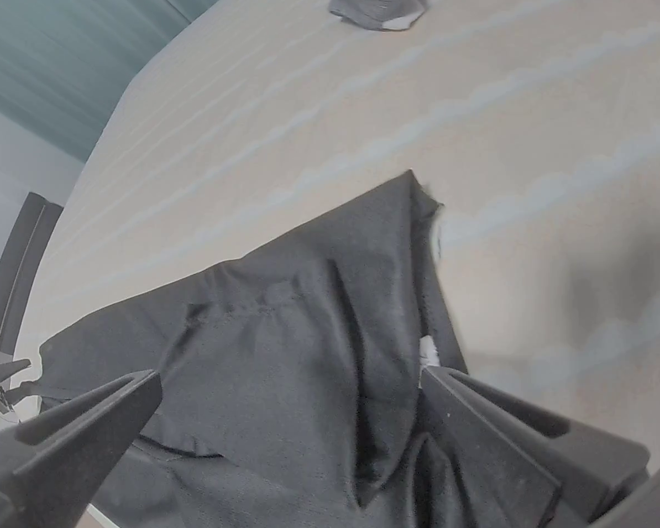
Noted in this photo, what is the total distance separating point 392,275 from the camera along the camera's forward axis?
0.474 feet

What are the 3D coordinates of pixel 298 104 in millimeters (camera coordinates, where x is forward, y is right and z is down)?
(242, -26, -149)

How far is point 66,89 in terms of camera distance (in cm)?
116.6

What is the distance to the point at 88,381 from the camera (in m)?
0.249

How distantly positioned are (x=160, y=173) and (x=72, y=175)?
2.383 m

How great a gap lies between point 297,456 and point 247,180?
8.27 inches

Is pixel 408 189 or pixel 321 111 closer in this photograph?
pixel 408 189

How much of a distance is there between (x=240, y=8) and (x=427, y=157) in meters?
0.707

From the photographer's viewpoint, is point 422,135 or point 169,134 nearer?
point 422,135

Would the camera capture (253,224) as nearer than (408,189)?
No

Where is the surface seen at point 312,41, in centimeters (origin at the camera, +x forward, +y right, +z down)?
(27.6, -1.3, -25.7)

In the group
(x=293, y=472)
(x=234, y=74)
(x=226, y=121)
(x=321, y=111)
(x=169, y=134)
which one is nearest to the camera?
(x=293, y=472)

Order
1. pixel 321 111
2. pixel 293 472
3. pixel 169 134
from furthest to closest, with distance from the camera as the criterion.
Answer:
pixel 169 134
pixel 321 111
pixel 293 472

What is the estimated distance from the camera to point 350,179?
186mm

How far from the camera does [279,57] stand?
297mm

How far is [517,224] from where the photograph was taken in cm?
13.1

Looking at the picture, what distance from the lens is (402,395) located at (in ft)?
0.405

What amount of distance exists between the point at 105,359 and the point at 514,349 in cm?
35.4

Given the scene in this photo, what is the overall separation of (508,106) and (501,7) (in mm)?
125

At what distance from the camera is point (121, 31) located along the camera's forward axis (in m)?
0.947

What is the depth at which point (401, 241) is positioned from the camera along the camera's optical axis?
0.476 feet

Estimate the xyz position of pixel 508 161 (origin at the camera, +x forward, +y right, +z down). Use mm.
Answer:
(141, 100, -53)

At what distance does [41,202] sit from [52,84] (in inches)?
34.12
